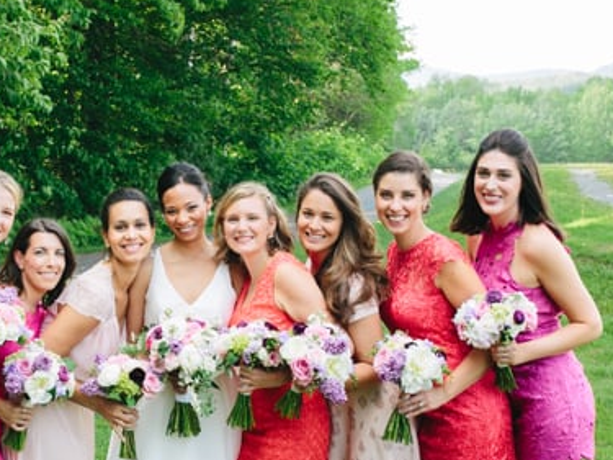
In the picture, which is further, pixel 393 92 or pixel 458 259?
pixel 393 92

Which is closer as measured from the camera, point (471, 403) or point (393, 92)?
point (471, 403)

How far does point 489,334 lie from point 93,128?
1997cm

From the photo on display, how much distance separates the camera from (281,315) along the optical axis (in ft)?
15.4

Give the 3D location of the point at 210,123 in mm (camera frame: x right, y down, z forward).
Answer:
(-2435, -2661, 23997)

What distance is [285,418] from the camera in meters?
4.65

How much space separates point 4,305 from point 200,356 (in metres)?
0.94

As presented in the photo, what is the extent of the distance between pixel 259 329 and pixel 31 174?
60.2 feet

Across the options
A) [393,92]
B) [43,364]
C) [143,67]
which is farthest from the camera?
[393,92]

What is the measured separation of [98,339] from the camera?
4.83 metres

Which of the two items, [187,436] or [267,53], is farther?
[267,53]

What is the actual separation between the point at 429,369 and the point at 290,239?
1260mm

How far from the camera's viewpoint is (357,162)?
57.3 meters

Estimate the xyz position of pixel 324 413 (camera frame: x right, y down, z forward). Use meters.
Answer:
(0.09, 0.92, 4.79)

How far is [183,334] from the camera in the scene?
14.4ft

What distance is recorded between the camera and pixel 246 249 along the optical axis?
4847mm

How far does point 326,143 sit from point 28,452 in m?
47.0

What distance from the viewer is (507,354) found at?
4343mm

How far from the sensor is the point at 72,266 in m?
5.07

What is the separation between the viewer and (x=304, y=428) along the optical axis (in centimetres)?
471

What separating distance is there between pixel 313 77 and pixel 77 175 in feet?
22.9

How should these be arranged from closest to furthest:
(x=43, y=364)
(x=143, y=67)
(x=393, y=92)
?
1. (x=43, y=364)
2. (x=143, y=67)
3. (x=393, y=92)

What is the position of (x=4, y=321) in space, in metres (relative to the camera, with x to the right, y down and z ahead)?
(-1.36, 0.41, 4.15)
